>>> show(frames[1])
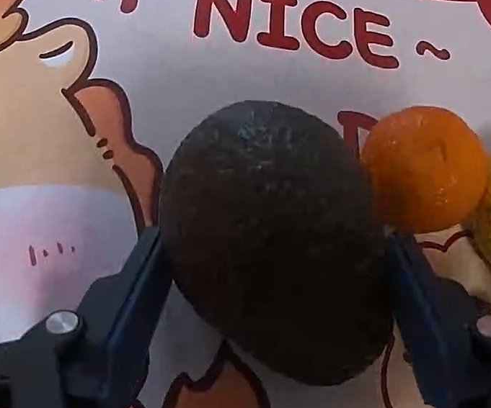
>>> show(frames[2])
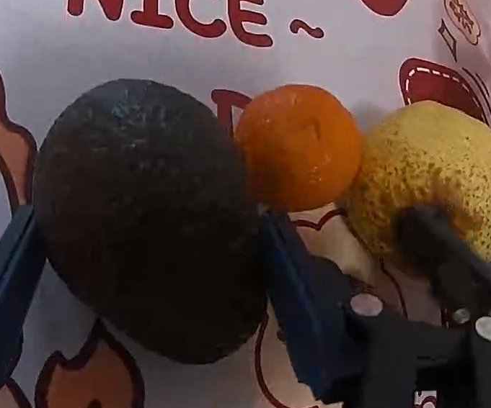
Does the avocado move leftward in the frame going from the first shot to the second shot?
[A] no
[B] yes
[B]
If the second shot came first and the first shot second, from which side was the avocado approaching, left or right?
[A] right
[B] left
[B]
